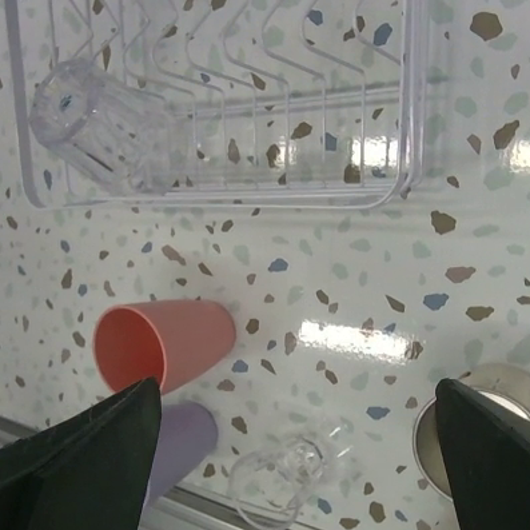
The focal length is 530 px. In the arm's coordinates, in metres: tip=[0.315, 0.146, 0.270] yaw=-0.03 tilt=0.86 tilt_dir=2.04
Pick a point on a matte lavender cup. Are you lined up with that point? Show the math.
Matte lavender cup: at (188, 427)
Going straight down, the gripper lands at: (475, 305)
Gap right in the picture ≈ -0.238 m
Gap up in the picture ≈ -0.122 m
Picture right, in the arm's axes = (cos(yaw), sin(yaw)) = (cos(-0.03), sin(-0.03)) = (1.000, -0.030)
Picture up, in the arm's axes = (-sin(yaw), cos(yaw)) = (0.030, 1.000)
Move = gap right × picture right + gap up × picture up = -0.238 × (1.000, -0.030) + (-0.122) × (0.030, 1.000) = (-0.242, -0.115) m
New position = tip + move = (0.315, 0.146) + (-0.242, -0.115) = (0.073, 0.031) m
Distance to move = √((-0.242)² + (-0.115)²) = 0.268 m
Lined up (within 0.02 m)? 0.268 ≥ 0.02, so no
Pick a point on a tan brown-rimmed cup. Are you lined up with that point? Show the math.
Tan brown-rimmed cup: at (509, 386)
Going straight down, the gripper lands at: (475, 305)
Gap right in the picture ≈ 0.032 m
Gap up in the picture ≈ -0.043 m
Picture right, in the arm's axes = (cos(yaw), sin(yaw)) = (cos(-0.03), sin(-0.03)) = (1.000, -0.030)
Picture up, in the arm's axes = (-sin(yaw), cos(yaw)) = (0.030, 1.000)
Move = gap right × picture right + gap up × picture up = 0.032 × (1.000, -0.030) + (-0.043) × (0.030, 1.000) = (0.031, -0.044) m
New position = tip + move = (0.315, 0.146) + (0.031, -0.044) = (0.346, 0.102) m
Distance to move = √(0.031² + (-0.044)²) = 0.054 m
Lined up (within 0.02 m)? 0.054 ≥ 0.02, so no
